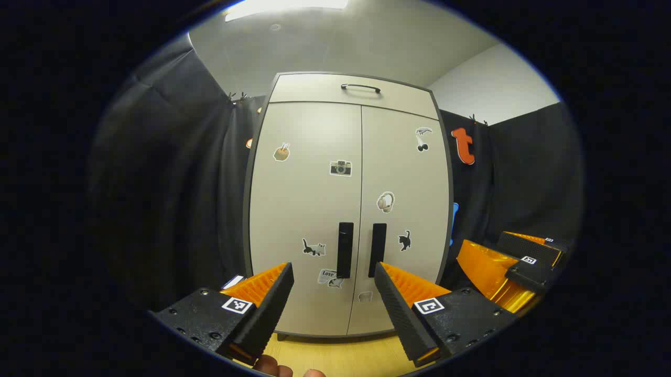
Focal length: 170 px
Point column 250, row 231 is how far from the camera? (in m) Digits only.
0.335

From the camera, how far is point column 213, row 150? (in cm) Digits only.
68.8

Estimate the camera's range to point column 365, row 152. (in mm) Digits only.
366

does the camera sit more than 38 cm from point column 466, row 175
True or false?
True

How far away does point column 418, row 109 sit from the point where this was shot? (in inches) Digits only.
15.5

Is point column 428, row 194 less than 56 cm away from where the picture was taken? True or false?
True

